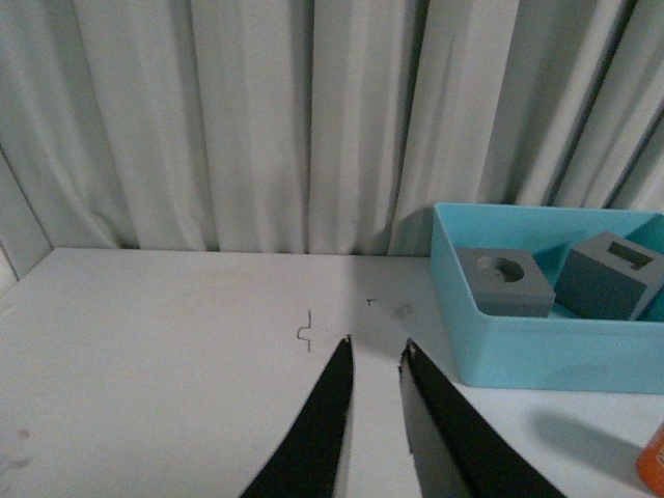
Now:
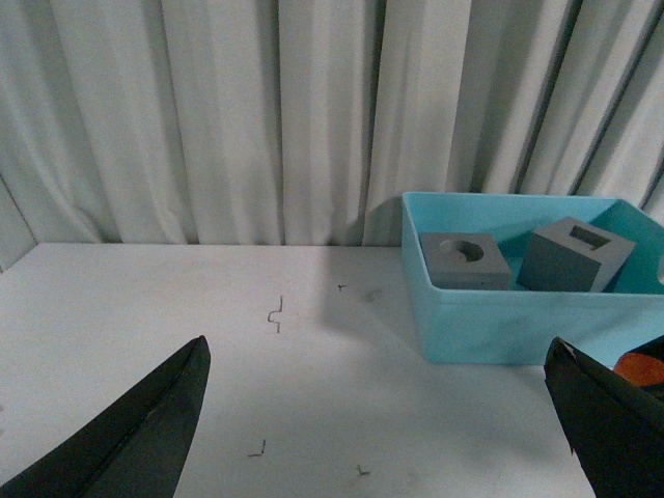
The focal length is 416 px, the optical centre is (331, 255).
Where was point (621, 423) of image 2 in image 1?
on the gripper
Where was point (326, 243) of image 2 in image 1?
[350, 252]
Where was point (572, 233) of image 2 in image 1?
[610, 250]
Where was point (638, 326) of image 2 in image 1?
out of view
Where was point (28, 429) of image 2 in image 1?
[54, 455]
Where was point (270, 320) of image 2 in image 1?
[299, 337]
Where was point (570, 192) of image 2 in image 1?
[604, 204]
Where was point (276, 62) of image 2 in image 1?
[309, 66]
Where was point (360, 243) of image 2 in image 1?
[386, 252]
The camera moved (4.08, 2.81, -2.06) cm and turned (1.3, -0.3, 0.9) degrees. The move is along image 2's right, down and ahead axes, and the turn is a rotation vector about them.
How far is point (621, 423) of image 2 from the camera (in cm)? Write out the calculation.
Match in image 1: it moves with the camera, so can't triangulate
Depth by eye ≈ 7.7 cm
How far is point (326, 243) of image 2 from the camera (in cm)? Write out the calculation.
Match in image 1: (350, 252)
Lens distortion: small
With the camera's turn undone = (350, 252) rotated by (-1.3, 0.3, -0.9) degrees = (352, 261)
Parallax in x = 352 − 326 = 26 px
Pixels from centre = 352 − 331 = 21 px
Depth = (focal length × move right − pixels from centre × move ahead) / parallax = (416 × 4.08 − 21 × (-2.06)) / 26 = (1697.28 − (-43.26)) / 26 = 1740.54 / 26 = 66.9 cm
